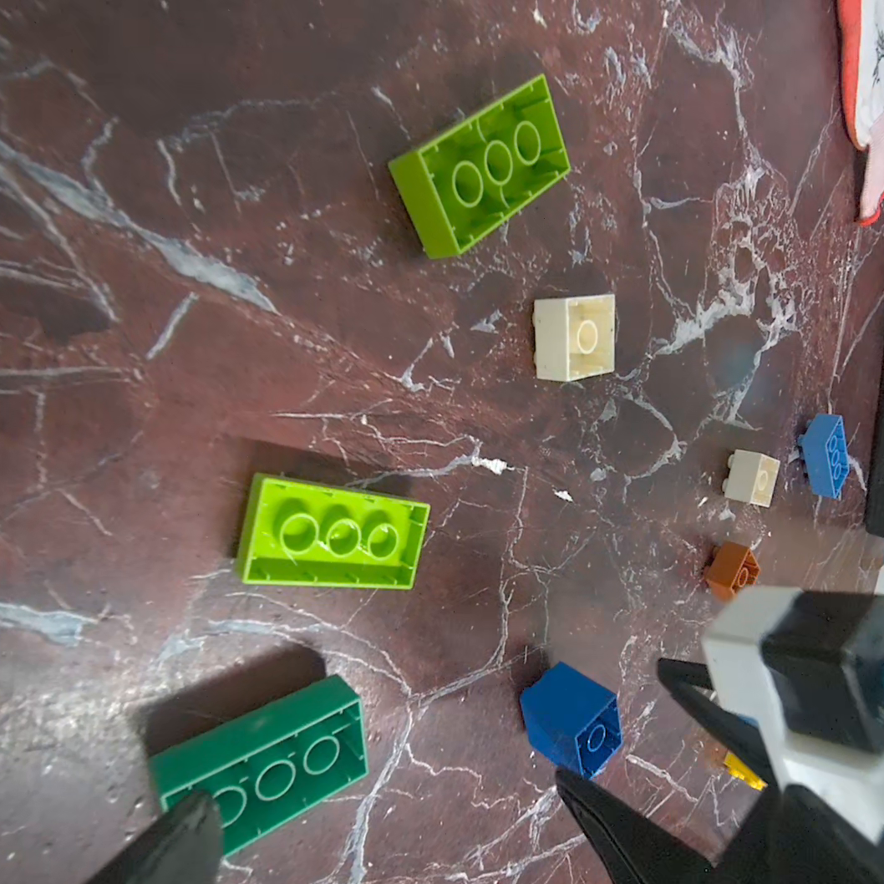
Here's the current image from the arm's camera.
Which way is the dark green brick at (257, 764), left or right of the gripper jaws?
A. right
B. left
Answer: B
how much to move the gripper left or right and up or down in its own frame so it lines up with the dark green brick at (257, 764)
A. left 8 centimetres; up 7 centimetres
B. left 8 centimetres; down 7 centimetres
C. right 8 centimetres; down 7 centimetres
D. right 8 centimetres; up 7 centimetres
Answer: B
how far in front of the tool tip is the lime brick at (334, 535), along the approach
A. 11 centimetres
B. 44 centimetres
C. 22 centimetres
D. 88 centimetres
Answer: A
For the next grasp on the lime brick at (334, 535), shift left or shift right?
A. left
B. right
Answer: A
